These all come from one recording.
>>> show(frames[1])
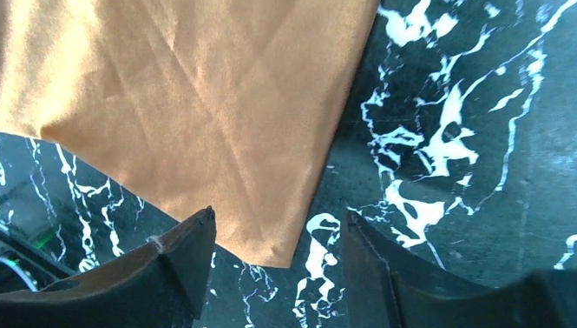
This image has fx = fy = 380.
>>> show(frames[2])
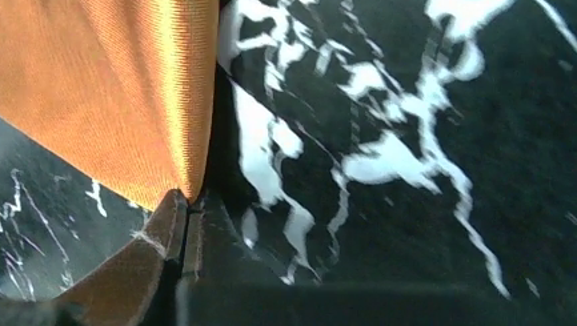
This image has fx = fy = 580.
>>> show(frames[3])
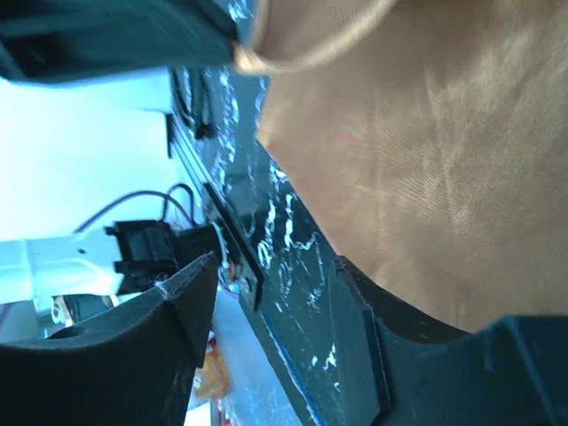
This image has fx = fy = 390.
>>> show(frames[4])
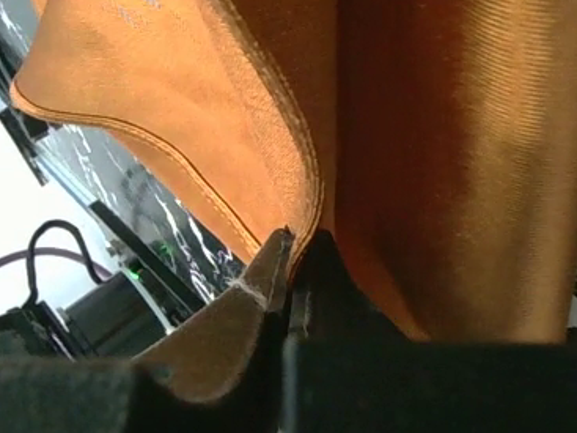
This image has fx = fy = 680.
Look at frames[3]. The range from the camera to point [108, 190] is 72 centimeters.
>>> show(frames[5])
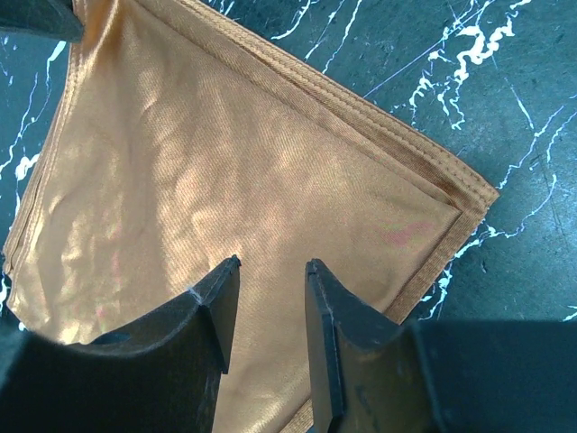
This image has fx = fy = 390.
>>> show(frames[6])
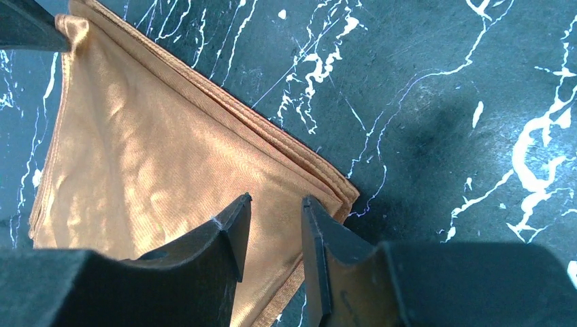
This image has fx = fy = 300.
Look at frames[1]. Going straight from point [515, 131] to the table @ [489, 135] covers 1 centimeter.
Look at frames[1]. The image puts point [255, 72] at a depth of 18 centimeters.
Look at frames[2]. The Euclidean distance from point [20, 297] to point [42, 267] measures 6 centimeters.
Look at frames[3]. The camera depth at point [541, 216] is 14 centimeters.
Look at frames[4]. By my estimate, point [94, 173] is 45 centimeters from the camera.
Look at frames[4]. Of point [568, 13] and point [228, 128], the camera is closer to point [568, 13].
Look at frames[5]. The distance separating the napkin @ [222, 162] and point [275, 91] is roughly 5 centimeters.
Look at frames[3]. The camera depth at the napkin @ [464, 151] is 16 centimeters.
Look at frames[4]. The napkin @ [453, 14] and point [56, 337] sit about 42 centimeters from each other.
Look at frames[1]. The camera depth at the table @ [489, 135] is 15 centimeters.
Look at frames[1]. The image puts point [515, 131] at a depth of 14 centimeters.
